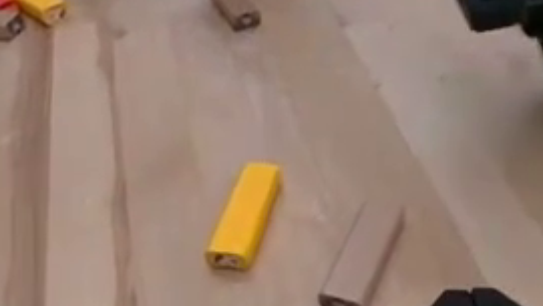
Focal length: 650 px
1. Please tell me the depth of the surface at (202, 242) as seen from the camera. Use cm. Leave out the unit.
39.9
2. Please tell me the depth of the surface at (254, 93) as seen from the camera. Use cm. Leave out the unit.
50.6
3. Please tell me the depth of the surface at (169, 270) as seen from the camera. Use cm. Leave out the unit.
38.6
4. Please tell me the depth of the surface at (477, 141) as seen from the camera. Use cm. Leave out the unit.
42.9
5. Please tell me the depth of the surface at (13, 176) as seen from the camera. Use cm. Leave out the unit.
46.9
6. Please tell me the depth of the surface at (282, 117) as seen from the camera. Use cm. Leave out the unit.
48.0
